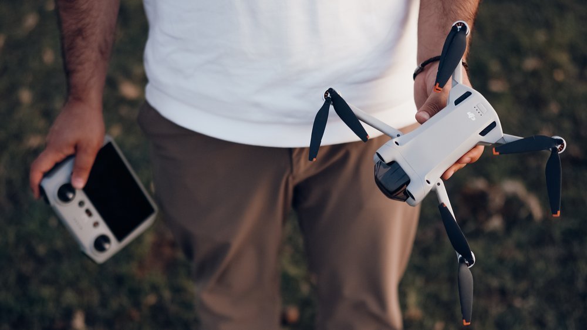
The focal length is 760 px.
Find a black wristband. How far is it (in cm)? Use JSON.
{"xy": [434, 60], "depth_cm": 84.1}
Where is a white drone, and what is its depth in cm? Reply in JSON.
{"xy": [441, 150], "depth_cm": 75.8}
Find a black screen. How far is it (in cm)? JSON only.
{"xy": [116, 194], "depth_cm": 110.3}
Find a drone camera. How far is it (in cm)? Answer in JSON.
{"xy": [392, 181], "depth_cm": 75.7}
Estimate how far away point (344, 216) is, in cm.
101.2
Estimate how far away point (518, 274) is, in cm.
144.0
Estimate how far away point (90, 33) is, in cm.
95.3
